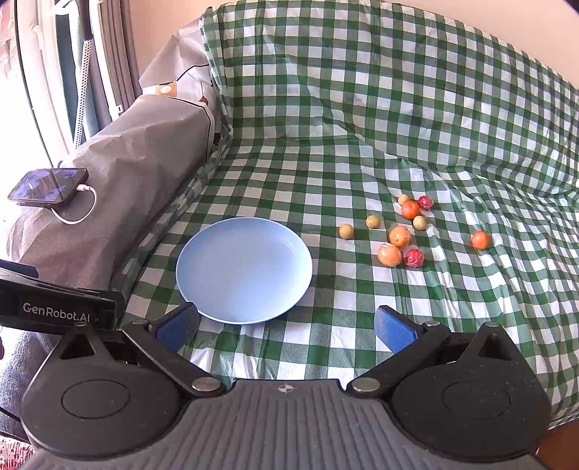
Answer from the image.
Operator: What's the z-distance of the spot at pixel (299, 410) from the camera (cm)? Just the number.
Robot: 4.9
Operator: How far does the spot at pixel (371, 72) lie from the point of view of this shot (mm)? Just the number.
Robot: 499
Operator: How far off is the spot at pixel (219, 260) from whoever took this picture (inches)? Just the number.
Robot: 15.5
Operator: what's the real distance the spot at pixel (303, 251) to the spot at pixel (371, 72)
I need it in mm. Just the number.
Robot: 446
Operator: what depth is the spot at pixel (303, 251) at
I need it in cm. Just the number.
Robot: 38.0
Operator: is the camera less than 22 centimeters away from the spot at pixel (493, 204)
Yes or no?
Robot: No.
